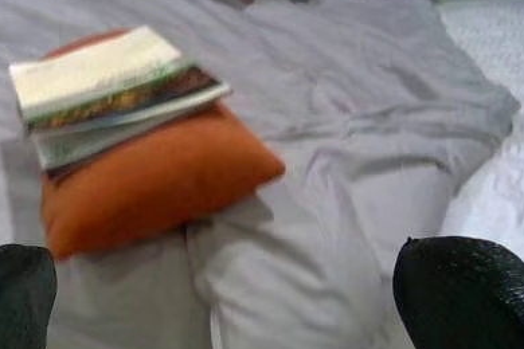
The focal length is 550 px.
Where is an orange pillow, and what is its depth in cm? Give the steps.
Position in the image: (178, 173)
Endpoints: (46, 227), (257, 140)
Apparent size = sqrt((257 - 46)**2 + (227 - 140)**2) = 228 px
Actual size ~ 21.4 cm
Depth = focal length * actual size / apparent size = 550 * 21.4 / 228 = 51.6 cm
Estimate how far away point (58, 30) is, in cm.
109.5
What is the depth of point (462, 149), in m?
0.690
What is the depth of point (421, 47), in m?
0.984
